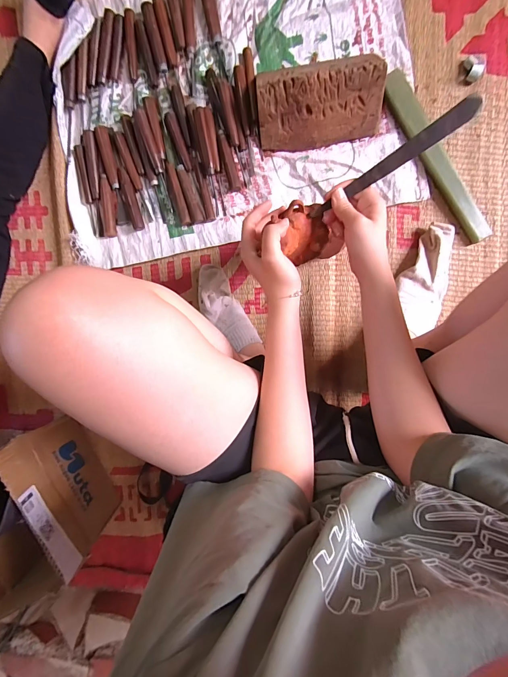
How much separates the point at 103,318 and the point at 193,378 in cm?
9.8

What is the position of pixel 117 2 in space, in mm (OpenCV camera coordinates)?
(-247, -607, 578)

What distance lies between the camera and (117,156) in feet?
1.997

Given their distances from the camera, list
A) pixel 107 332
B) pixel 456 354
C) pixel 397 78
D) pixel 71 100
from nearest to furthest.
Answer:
pixel 107 332
pixel 456 354
pixel 397 78
pixel 71 100

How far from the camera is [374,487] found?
0.301 m

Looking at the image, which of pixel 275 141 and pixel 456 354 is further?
pixel 275 141

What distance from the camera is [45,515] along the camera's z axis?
50.3 cm

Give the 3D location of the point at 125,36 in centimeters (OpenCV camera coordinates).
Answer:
(-23.3, -54.6, 58.0)

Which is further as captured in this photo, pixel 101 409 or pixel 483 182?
pixel 483 182

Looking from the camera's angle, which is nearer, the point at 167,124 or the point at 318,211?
the point at 318,211

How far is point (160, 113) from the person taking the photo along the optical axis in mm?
598

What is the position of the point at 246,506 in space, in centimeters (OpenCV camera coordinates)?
(-0.7, 14.5, 27.7)

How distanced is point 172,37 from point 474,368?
2.375 feet

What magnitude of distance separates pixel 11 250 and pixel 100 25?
0.448 metres

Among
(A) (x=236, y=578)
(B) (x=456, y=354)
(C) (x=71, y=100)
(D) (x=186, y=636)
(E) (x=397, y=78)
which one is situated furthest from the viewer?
(C) (x=71, y=100)

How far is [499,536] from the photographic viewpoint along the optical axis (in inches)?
9.06

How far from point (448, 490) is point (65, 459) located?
2.051 ft

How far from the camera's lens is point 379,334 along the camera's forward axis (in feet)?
1.266

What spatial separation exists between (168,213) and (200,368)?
42.4 centimetres

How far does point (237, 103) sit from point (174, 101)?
0.380ft

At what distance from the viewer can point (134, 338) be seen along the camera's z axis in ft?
0.898

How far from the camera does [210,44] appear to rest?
1.885 ft

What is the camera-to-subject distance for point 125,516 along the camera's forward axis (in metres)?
0.704
